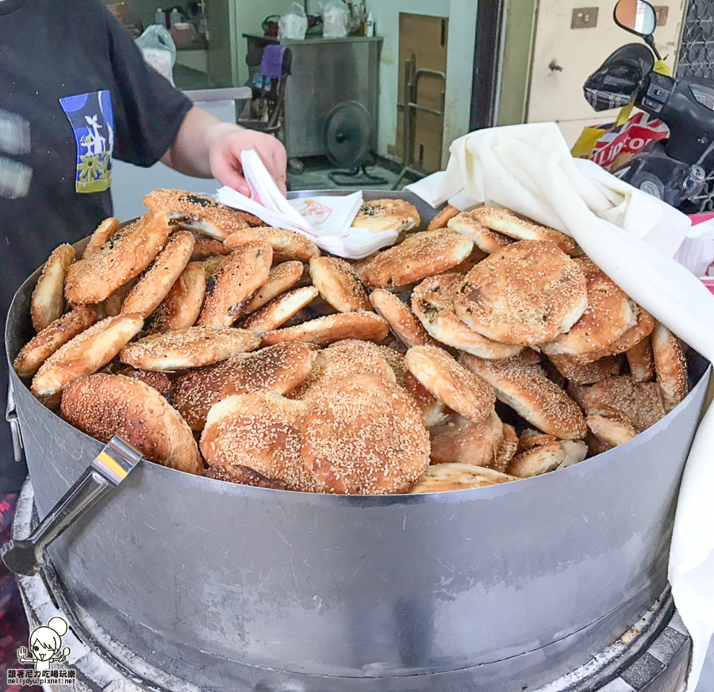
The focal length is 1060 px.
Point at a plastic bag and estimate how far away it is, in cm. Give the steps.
Location: (159, 50)
Edges: (148, 26), (173, 86)
Size in pixels = √((173 - 148)² + (86 - 26)²) = 65 px
Actual size ≈ 17.7 cm
Depth = focal length × actual size / size in pixels = 1060 × 17.7 / 65 = 288.6 cm
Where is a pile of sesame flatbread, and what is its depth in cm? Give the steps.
Location: (347, 351)
Edges: (38, 332), (685, 370)
Size in pixels = √((685 - 38)² + (370 - 332)²) = 648 px
Actual size ≈ 64.4 cm
Depth = focal length × actual size / size in pixels = 1060 × 64.4 / 648 = 105.3 cm
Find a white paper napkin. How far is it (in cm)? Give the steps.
Location: (306, 213)
Edges: (222, 188), (384, 246)
Size in pixels = √((384 - 222)² + (246 - 188)²) = 172 px
Actual size ≈ 21.2 cm
Depth = focal length × actual size / size in pixels = 1060 × 21.2 / 172 = 130.7 cm
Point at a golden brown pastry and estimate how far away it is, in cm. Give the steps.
Location: (241, 378)
Edges: (173, 402), (312, 353)
Size in pixels = √((312 - 173)² + (402 - 353)²) = 147 px
Actual size ≈ 13.9 cm
Depth = focal length × actual size / size in pixels = 1060 × 13.9 / 147 = 100.2 cm
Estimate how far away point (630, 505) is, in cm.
96.6
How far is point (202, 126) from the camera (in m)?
1.542
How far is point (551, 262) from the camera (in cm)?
108.9
